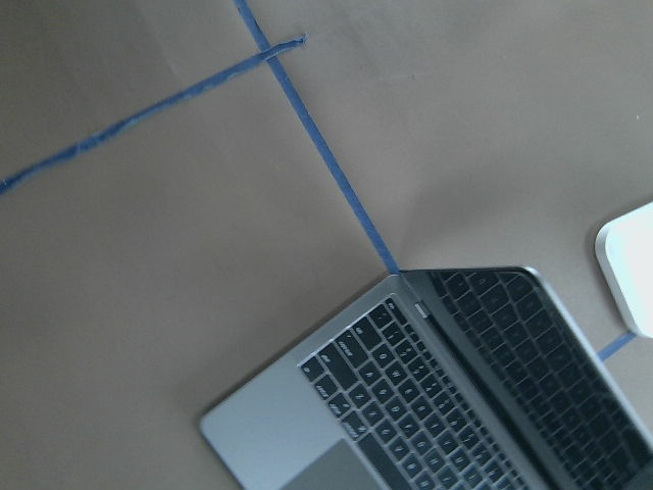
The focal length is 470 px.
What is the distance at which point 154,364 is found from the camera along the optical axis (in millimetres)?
391

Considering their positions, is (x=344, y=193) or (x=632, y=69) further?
(x=632, y=69)

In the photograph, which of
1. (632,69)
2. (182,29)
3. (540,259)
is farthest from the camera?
(632,69)

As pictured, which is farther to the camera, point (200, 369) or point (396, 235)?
point (396, 235)

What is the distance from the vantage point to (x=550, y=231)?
1.500ft

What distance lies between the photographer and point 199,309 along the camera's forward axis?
1.311 ft

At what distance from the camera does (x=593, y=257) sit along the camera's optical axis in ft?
1.520

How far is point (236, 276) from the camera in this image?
406 millimetres

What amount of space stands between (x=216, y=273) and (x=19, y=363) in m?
0.168

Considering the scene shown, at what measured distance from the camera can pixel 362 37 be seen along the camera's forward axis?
439 mm

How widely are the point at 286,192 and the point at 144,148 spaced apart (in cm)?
12.5

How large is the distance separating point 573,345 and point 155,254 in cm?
31.5

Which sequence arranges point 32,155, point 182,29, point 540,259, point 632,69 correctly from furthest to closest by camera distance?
point 632,69 → point 540,259 → point 182,29 → point 32,155

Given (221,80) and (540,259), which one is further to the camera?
(540,259)

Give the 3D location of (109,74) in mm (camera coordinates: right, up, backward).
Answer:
(-184, 147, -400)

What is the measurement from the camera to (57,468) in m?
0.374

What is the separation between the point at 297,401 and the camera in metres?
0.405

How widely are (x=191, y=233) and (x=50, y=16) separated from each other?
0.216 m

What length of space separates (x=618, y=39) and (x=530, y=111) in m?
0.131

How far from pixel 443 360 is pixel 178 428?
0.235 m

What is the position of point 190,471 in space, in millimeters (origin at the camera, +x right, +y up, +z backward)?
(-112, -184, -390)

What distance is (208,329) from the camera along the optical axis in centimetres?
40.0

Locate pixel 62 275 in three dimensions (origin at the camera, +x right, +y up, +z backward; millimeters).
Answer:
(-214, -22, -384)
